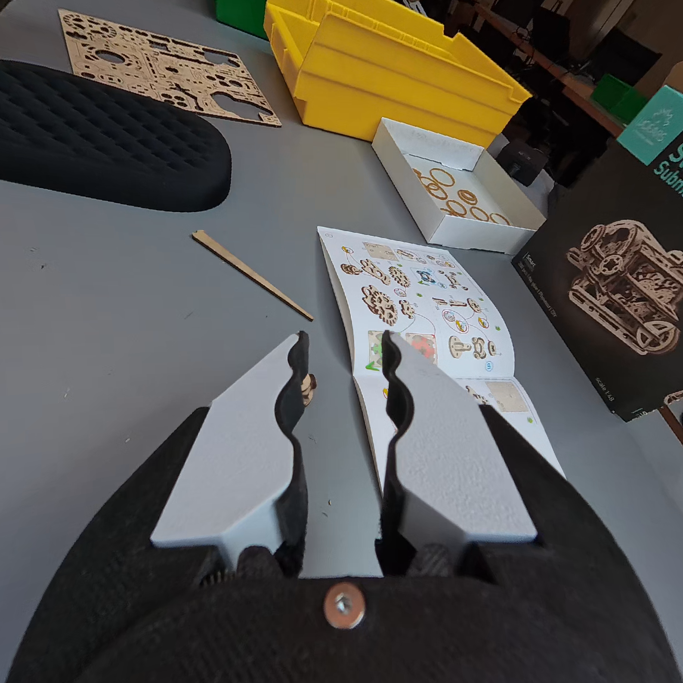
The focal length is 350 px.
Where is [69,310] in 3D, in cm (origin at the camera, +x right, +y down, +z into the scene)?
(-14.4, -1.6, 18.9)

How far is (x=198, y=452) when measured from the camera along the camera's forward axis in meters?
0.08

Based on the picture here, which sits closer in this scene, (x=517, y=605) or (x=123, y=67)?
(x=517, y=605)

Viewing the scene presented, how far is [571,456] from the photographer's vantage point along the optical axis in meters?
0.24

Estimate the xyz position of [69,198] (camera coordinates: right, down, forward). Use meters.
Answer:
(-0.177, -0.092, 0.237)

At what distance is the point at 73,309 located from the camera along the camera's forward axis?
190 mm

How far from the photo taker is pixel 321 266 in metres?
0.28

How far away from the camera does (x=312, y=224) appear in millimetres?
310

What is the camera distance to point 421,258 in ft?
1.07

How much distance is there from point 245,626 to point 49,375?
0.572 ft

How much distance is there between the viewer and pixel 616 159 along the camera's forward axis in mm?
293

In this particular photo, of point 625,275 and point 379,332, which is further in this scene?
point 625,275

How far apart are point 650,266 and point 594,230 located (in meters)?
0.06

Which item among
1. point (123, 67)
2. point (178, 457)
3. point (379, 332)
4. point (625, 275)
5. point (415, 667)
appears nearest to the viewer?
point (415, 667)

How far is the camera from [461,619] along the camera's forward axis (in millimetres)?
46

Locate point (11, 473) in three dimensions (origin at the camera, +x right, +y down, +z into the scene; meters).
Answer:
(-0.132, 0.053, 0.139)

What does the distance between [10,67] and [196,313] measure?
237 mm

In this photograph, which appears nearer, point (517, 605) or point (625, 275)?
point (517, 605)

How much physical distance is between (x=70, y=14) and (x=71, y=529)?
19.84 inches

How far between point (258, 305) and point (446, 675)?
21.5 cm

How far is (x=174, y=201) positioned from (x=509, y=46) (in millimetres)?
3310

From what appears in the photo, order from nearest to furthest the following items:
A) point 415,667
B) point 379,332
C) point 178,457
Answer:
point 415,667 < point 178,457 < point 379,332

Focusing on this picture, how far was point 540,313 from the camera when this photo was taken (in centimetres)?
34.9
